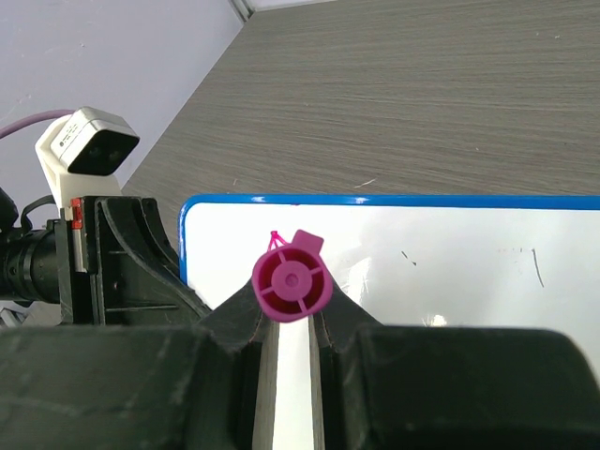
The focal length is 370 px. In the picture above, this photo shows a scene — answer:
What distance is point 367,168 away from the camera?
0.393 meters

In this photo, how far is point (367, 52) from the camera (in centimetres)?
49.1

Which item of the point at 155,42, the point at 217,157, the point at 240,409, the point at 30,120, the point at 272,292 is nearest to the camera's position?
the point at 240,409

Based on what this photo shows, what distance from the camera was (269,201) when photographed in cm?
21.9

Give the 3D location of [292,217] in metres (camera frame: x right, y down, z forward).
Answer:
(-0.006, -0.004, 0.214)

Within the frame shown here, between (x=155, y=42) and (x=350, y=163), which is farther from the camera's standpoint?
(x=155, y=42)

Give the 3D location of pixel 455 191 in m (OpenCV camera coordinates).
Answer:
(0.140, -0.030, 0.334)

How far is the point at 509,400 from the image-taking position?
0.030 meters

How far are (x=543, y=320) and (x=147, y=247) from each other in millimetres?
238

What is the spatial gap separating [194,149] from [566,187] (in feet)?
1.558

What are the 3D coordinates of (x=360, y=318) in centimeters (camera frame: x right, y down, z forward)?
(1.4, 2.2, 8.6)

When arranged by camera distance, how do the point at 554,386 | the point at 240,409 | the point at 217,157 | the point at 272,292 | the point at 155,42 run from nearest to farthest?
the point at 554,386, the point at 240,409, the point at 272,292, the point at 217,157, the point at 155,42

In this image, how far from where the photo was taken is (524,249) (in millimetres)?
164

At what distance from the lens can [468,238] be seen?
0.570ft

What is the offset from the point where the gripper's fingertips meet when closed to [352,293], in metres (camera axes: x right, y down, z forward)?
(0.031, 0.021, 0.056)

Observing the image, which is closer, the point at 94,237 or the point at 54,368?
the point at 54,368

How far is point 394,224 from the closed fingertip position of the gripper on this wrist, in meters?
0.067

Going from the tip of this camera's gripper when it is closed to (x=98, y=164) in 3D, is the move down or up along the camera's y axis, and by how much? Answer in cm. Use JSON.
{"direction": "up", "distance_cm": 6.0}

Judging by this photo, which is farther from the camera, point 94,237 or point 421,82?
point 421,82

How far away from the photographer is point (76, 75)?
1.859 ft

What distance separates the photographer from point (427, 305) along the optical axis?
18.7cm

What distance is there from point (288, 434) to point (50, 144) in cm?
24.4

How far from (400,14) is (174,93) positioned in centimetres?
42.6

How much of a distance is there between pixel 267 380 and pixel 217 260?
170 millimetres

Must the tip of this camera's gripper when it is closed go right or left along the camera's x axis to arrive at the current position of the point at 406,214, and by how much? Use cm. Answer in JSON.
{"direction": "right", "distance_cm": 5.6}

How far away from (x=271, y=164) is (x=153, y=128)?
33.4 cm

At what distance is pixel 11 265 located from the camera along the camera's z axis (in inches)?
10.04
